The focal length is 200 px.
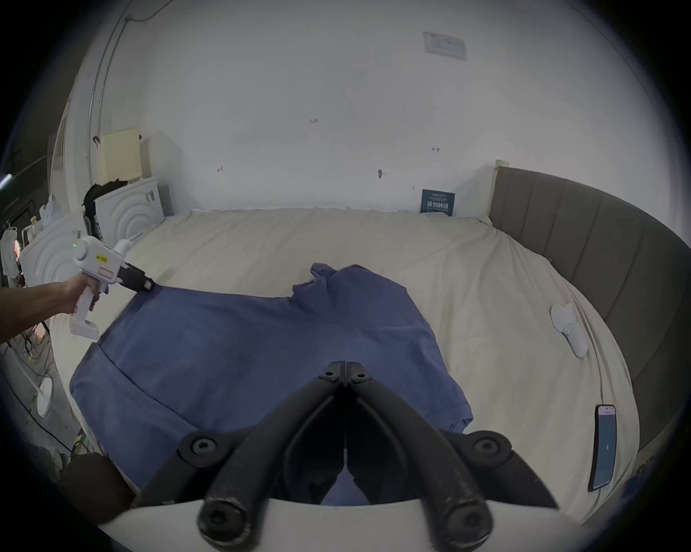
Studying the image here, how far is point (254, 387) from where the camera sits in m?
0.197

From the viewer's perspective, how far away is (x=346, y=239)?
589 millimetres

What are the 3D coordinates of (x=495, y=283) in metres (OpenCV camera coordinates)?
(0.329, 0.016, 0.373)

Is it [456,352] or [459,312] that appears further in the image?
[459,312]

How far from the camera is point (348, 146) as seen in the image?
89.0cm

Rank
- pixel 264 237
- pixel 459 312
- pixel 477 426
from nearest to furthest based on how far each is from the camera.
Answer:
pixel 477 426
pixel 459 312
pixel 264 237

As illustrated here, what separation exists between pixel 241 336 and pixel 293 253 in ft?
0.974

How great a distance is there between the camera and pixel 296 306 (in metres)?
0.314

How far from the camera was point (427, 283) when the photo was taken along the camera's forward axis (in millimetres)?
391

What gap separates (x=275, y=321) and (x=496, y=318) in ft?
1.211

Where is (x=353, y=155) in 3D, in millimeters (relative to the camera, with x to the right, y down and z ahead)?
(41, -607, 911)

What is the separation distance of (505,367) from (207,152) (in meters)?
1.655

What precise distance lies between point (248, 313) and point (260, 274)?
154 mm

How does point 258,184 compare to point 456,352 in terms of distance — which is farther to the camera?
point 258,184

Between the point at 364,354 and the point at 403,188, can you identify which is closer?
the point at 364,354

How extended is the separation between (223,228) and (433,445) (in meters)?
0.901

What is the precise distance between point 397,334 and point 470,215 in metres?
1.006

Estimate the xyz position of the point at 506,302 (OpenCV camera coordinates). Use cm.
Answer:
(32.1, 5.1, 32.3)

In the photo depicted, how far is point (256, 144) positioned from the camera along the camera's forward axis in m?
0.932

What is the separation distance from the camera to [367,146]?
0.878m

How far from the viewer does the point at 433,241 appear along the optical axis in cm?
56.7

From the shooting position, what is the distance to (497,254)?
19.12 inches

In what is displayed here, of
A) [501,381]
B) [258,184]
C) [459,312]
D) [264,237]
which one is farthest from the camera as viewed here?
[258,184]
